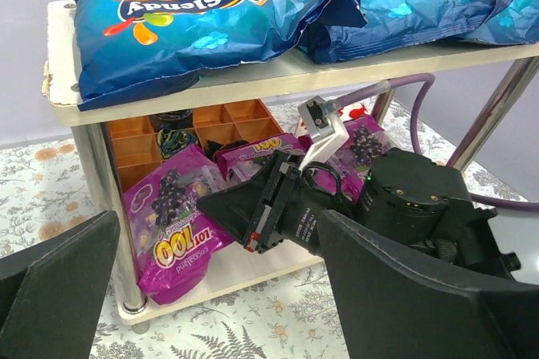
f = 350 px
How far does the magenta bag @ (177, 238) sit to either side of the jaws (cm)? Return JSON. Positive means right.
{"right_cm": -5.2}
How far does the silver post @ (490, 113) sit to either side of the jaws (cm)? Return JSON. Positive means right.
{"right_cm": 32.3}
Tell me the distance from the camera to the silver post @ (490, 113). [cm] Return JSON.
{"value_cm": 41.5}
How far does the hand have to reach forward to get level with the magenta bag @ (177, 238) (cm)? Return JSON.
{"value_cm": 11.0}
